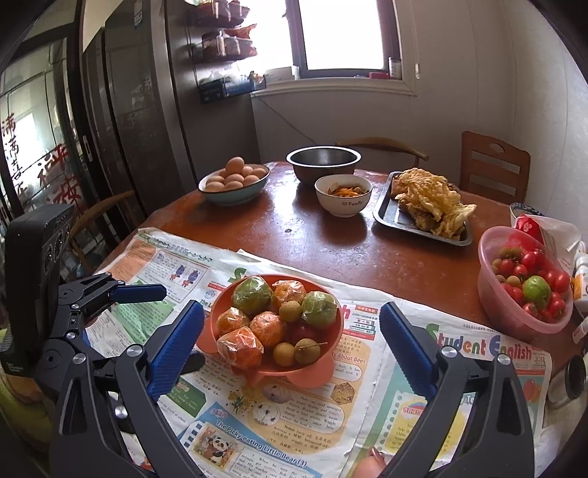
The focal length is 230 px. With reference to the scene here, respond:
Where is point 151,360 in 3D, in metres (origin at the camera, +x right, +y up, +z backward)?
(-0.052, -0.043, -0.063)

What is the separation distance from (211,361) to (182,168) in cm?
81.4

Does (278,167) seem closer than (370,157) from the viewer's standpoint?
Yes

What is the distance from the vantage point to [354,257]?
347 millimetres

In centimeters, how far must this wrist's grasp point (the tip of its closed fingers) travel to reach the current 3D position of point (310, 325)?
11.0

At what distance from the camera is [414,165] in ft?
3.23

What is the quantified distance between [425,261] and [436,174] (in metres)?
0.99

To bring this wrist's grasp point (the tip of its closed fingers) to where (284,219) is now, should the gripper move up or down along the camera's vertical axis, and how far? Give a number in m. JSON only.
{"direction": "up", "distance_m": 0.084}

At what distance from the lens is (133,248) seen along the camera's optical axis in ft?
1.38

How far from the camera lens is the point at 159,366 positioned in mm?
63

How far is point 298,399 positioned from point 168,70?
1.04m

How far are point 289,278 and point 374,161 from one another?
3.494 ft

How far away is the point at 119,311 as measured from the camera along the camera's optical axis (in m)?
0.28

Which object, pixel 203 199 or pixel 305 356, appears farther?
pixel 203 199

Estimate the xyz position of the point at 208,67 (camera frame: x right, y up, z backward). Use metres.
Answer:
(-0.376, 0.798, -0.744)

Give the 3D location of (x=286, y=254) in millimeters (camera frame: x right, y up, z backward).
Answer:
(-8, -19, -370)

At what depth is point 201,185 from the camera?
53.0 cm

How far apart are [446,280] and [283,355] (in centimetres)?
26.2

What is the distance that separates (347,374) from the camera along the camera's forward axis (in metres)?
0.20

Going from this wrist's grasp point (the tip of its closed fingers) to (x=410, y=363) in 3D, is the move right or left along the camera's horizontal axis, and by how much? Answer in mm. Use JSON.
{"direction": "right", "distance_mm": 48}

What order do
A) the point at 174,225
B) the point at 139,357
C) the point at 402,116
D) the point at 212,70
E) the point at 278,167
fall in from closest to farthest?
the point at 139,357, the point at 174,225, the point at 278,167, the point at 212,70, the point at 402,116

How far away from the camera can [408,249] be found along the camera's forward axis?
0.35 m

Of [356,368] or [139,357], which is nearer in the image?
[139,357]

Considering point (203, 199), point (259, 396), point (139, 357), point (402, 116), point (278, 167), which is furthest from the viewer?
point (402, 116)

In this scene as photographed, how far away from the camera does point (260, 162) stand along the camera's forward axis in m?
1.32

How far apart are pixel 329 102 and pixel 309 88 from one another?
134 millimetres

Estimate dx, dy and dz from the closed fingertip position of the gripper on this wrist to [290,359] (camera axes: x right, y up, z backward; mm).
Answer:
(-2, -81, -78)
